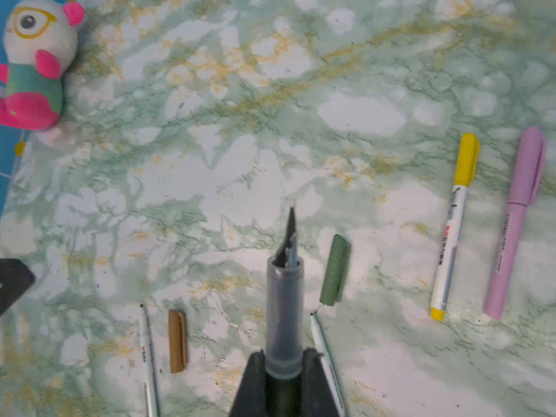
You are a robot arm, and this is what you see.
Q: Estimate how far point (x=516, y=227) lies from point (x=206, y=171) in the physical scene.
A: About 29.2 cm apart.
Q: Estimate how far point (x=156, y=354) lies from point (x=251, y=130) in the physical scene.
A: About 25.5 cm apart.
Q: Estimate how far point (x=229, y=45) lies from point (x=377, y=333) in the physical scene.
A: About 34.2 cm apart.
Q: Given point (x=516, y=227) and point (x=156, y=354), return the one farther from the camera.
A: Point (x=156, y=354) is further.
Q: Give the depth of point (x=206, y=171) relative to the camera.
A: 35.6 cm from the camera.
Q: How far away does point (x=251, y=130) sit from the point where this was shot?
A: It's roughly 34.1 cm from the lens.
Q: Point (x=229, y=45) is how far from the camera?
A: Point (x=229, y=45) sits about 37.4 cm away.
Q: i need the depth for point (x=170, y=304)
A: I'd estimate 34.6 cm.
